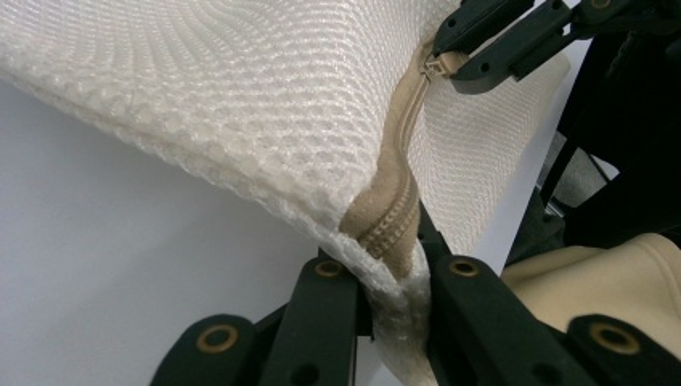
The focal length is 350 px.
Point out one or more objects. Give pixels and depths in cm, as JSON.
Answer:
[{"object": "beige zipper", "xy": [397, 200], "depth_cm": 7.3}]

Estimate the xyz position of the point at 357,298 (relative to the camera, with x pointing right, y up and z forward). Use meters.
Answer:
(0.003, -0.019, 0.064)

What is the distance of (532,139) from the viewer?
18.4 cm

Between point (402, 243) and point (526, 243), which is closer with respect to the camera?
point (402, 243)

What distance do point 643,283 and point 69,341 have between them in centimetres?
26.2

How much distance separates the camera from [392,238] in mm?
69

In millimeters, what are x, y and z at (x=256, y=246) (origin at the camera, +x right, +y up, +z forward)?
(-27, -17, 110)

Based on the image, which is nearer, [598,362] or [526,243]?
[598,362]

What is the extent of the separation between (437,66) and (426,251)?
0.074 meters

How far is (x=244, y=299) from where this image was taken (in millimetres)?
102

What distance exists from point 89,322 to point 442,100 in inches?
5.24

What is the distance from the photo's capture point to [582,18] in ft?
0.364

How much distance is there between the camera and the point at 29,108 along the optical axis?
0.101 m

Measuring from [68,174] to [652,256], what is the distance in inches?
10.96

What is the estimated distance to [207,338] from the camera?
0.054 meters

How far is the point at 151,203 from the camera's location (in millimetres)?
103

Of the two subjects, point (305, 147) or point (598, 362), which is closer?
point (598, 362)

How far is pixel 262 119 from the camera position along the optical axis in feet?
0.250
